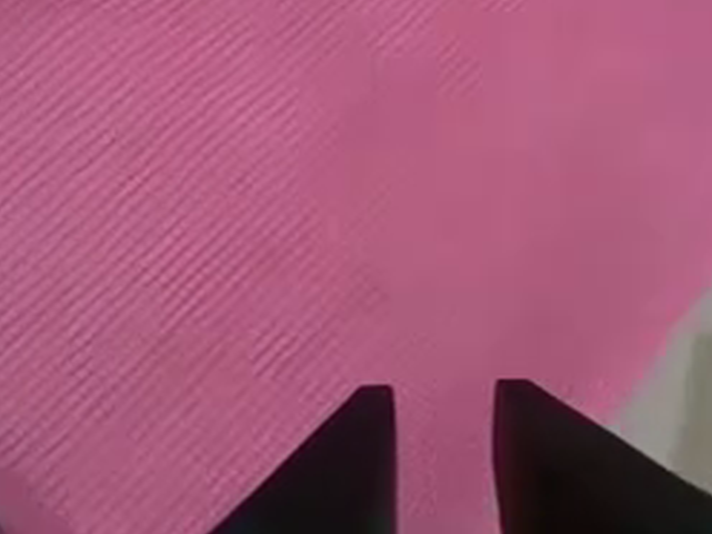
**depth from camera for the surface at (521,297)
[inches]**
6.3

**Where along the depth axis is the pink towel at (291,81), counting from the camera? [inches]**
6.0

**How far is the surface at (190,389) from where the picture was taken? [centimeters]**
13.9

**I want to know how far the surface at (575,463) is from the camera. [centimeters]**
8.1

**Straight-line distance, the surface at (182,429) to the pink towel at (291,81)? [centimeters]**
5.8

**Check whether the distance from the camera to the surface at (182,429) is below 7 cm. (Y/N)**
N

